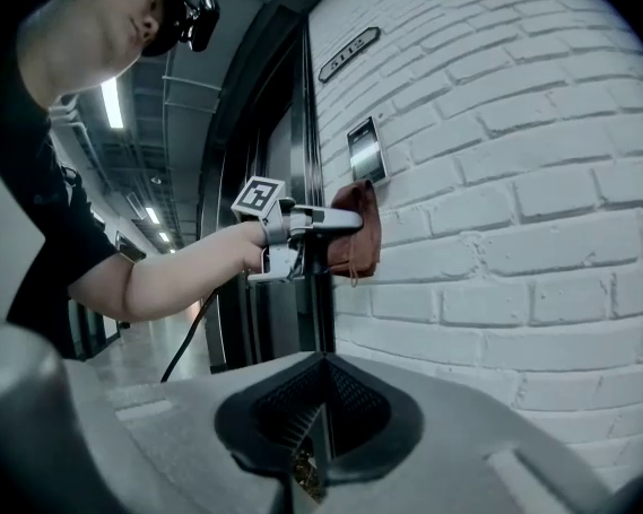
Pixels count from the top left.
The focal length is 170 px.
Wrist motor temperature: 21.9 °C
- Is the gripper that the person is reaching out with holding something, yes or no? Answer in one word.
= Yes
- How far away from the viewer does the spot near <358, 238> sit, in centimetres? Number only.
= 24.7
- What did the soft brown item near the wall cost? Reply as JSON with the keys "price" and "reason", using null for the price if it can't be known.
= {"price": null, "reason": "The photo doesn't show what the item cost."}
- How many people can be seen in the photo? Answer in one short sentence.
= There is one person in the photo.
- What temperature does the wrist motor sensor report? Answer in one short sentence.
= The wrist motor temperature is 21.9 °C.
